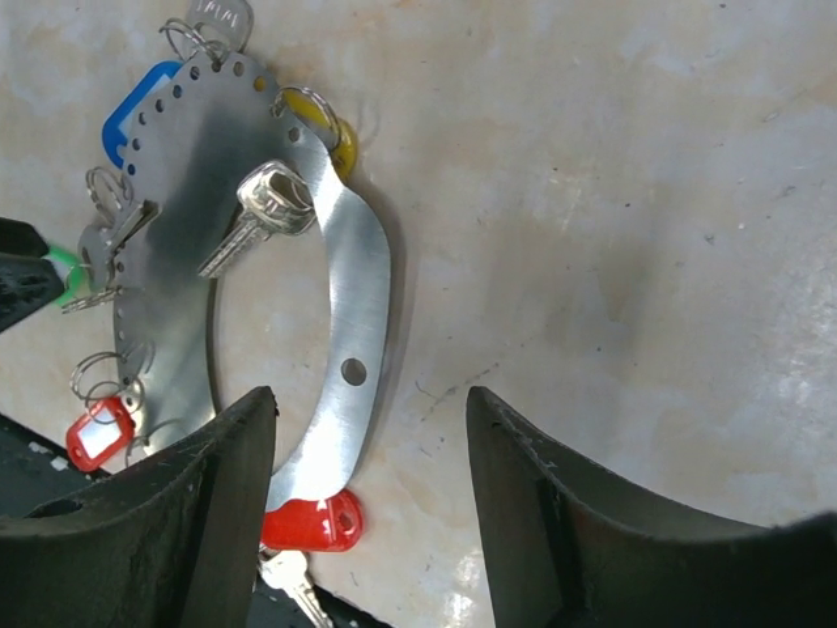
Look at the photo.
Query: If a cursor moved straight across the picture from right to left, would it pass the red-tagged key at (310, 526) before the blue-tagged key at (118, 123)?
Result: yes
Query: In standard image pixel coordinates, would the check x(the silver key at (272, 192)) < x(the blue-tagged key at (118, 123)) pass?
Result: no
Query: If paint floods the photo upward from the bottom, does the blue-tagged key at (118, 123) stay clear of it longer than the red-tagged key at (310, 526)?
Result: yes
